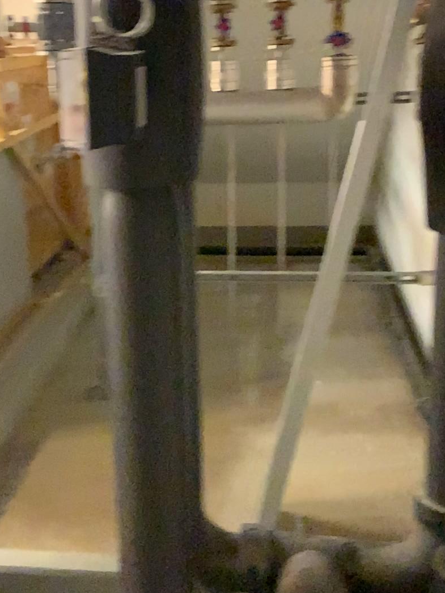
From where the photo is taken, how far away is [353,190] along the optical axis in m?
2.43

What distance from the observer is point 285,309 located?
396 centimetres

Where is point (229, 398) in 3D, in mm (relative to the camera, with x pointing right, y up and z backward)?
(30, -420, -3760)

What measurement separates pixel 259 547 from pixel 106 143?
1.11m

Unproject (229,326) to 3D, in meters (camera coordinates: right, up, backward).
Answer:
(0.03, -0.13, -4.02)

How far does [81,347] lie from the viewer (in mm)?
4402

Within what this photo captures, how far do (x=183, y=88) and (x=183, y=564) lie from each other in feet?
3.11

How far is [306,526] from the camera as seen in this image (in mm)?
2820

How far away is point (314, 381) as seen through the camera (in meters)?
3.89

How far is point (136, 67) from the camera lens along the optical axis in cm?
140

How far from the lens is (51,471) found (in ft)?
10.7

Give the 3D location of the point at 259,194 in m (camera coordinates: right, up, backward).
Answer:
(0.15, 0.41, -3.69)

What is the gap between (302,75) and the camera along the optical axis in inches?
135

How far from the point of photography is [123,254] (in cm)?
161
